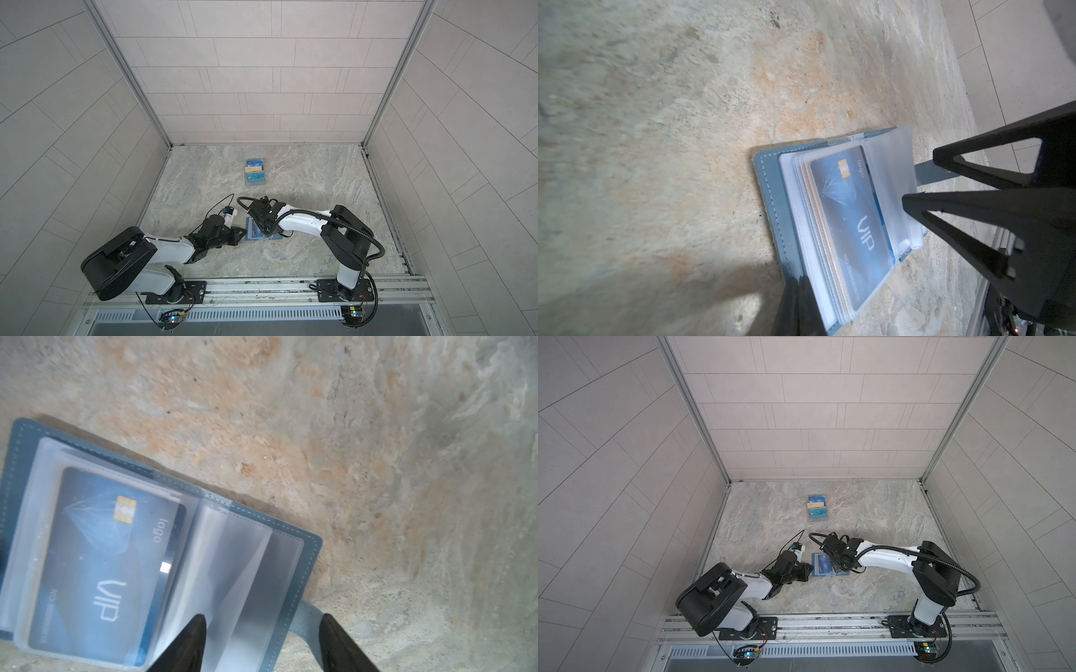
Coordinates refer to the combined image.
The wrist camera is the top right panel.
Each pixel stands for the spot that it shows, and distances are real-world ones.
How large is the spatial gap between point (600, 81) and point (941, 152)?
221 millimetres

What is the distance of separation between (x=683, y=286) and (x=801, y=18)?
179 mm

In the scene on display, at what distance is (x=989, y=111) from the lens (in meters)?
0.510

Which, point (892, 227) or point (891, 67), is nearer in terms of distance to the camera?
point (892, 227)

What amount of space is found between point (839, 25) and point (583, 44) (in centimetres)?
18.4

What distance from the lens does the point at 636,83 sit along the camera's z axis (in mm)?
77

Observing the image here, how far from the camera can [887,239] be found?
13.9 cm

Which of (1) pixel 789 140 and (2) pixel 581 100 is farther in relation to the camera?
(1) pixel 789 140

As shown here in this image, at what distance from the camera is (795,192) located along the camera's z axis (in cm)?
10.1

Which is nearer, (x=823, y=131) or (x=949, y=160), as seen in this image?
(x=823, y=131)

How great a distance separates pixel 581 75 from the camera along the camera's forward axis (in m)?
0.068

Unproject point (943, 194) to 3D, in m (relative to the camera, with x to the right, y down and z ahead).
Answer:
(0.092, 0.009, 0.118)

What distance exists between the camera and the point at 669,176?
7.8 cm

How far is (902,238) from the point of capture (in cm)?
15.5

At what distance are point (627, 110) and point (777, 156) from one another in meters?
0.064

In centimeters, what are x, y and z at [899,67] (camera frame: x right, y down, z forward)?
(13.7, -13.8, 24.9)

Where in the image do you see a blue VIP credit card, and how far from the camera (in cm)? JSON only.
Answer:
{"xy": [852, 209], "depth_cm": 12.1}

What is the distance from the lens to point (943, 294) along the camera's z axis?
0.208 metres
